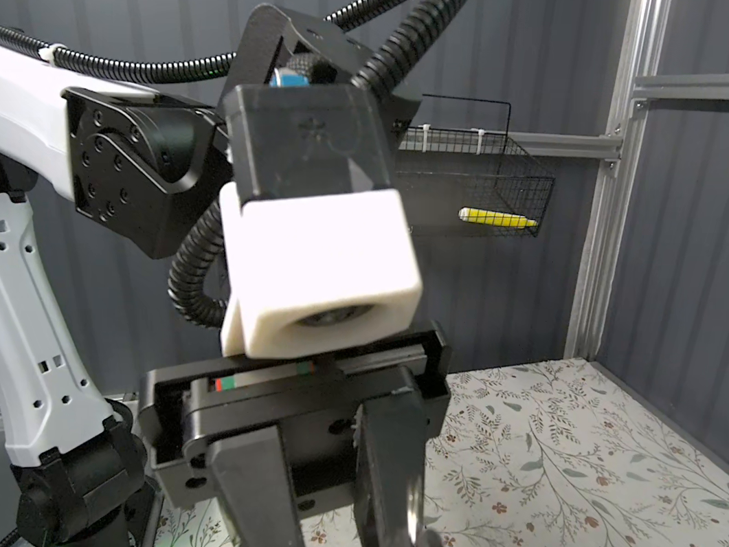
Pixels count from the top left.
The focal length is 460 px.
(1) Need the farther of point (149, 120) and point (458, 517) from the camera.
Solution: point (458, 517)
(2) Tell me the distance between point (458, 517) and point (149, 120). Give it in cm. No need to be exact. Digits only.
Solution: 48
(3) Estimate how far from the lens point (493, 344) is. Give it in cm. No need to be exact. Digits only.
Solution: 85
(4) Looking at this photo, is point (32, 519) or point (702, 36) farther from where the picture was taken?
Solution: point (702, 36)
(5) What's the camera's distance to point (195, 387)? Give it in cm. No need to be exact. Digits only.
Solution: 15
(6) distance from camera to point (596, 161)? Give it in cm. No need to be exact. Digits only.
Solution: 78
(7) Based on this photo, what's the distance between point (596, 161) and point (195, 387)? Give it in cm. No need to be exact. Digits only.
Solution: 82
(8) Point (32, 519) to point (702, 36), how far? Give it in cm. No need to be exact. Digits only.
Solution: 95
